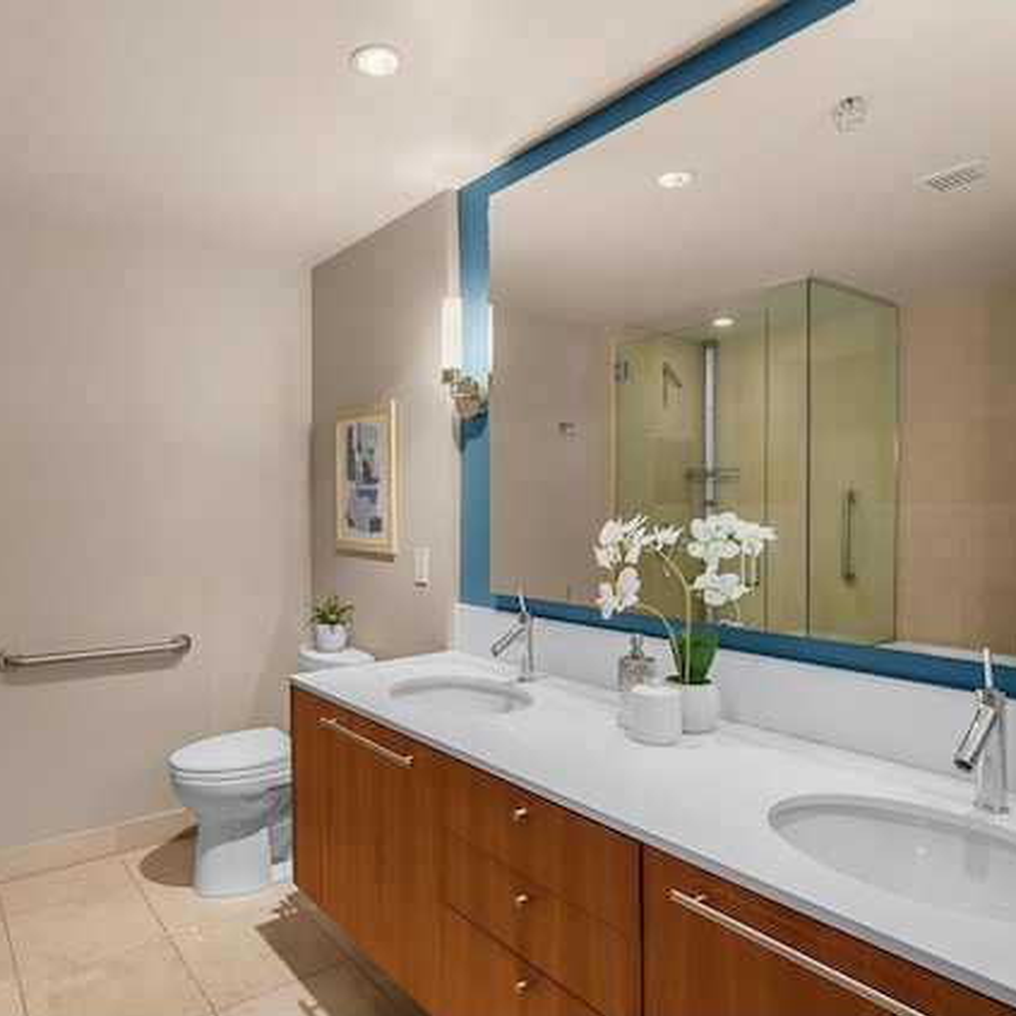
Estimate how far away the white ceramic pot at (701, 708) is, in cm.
160.7
